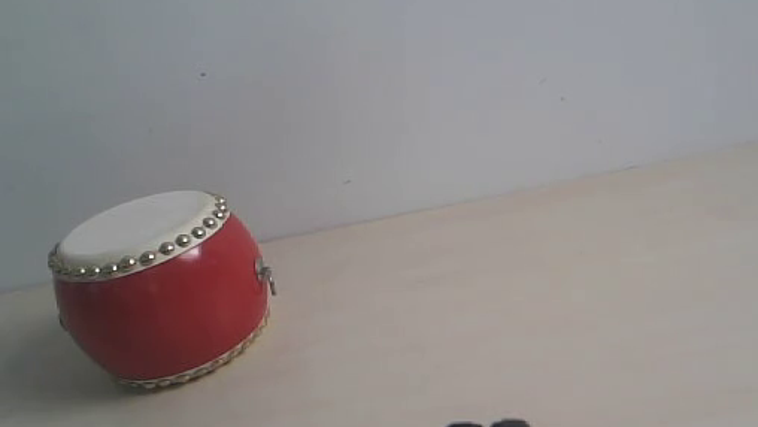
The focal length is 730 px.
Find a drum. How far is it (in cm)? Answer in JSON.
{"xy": [164, 282], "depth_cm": 47.8}
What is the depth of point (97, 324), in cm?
48.2
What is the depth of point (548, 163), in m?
0.689
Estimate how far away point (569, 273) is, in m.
0.548
